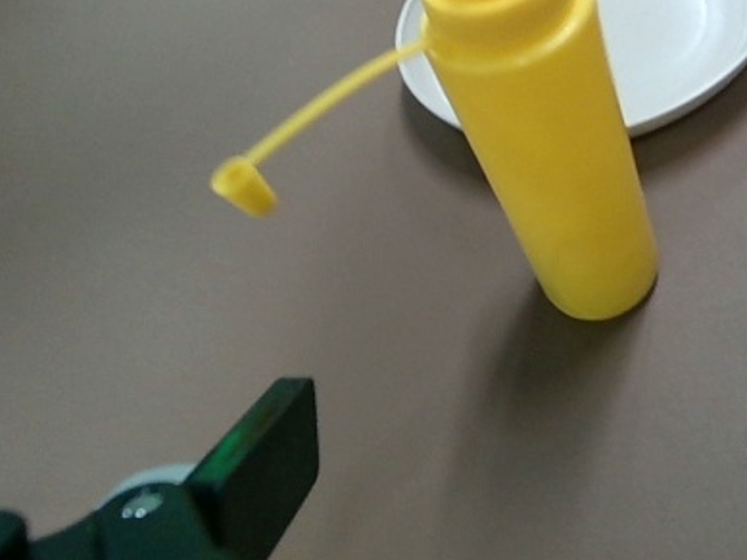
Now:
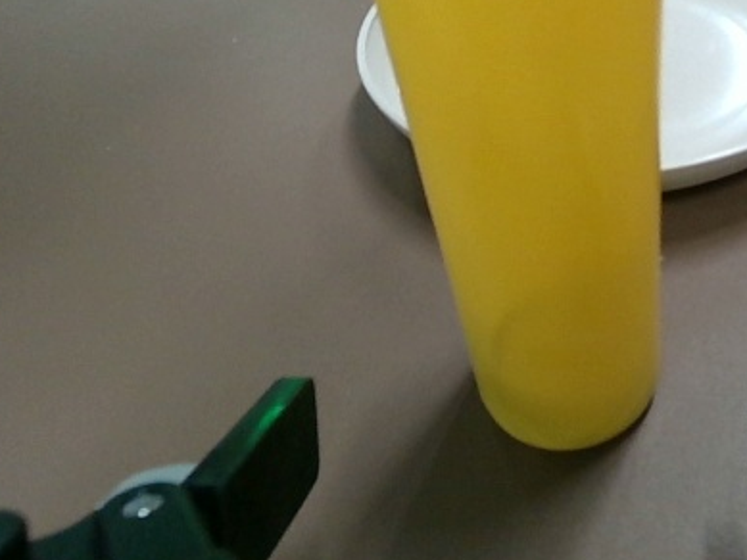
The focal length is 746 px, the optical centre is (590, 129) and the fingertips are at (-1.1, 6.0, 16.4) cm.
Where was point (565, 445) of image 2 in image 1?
[604, 316]
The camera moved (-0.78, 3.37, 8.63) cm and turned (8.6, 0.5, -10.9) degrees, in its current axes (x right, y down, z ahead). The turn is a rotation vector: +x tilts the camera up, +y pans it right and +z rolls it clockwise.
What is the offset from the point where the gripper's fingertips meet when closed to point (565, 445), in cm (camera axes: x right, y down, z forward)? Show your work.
Same point in image 1: (604, 316)
Lens distortion: small, but the parallax is too slight for a reliable depth
Depth by eye ≈ 17.3 cm
Right of the camera = (x - centre x) · depth / focal length = (565 - 590) · 17.3 / 746 = -0.6 cm
Down from the camera = (y - centre y) · depth / focal length = (445 - 129) · 17.3 / 746 = 7.3 cm
From the fingertips = (right, down, depth) - fingertips = (-0.6, 7.3, 17.3) - (-1.1, 6.0, 16.4) = (0.5, 1.3, 0.9) cm
Between the fingers? maybe
